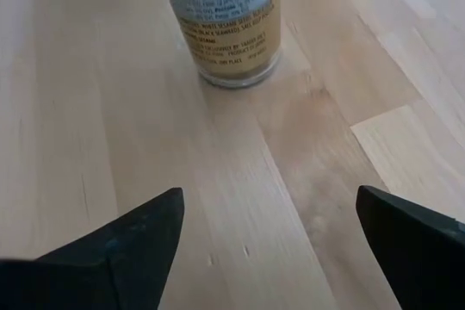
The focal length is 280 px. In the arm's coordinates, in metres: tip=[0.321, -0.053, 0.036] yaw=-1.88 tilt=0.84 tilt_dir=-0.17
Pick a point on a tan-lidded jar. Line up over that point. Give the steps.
Tan-lidded jar: pixel (230, 27)
Spot straight below the gripper: (275, 227)
Gap right in the image ≈ -0.017 m
Gap up in the image ≈ 0.092 m
Image right, in the arm's axes = (cos(yaw), sin(yaw)) = (cos(-1.88), sin(-1.88)) = (-0.304, -0.953)
Image up, in the arm's axes = (-sin(yaw), cos(yaw)) = (0.953, -0.304)
Move = gap right × image right + gap up × image up = -0.017 × (-0.304, -0.953) + 0.092 × (0.953, -0.304) = (0.093, -0.012) m
Target = tip + move = (0.321, -0.053) + (0.093, -0.012) = (0.414, -0.065) m
Distance to move = √(0.093² + (-0.012)²) = 0.094 m
Already lined up (within 0.02 m)? 0.094 ≥ 0.02, so no
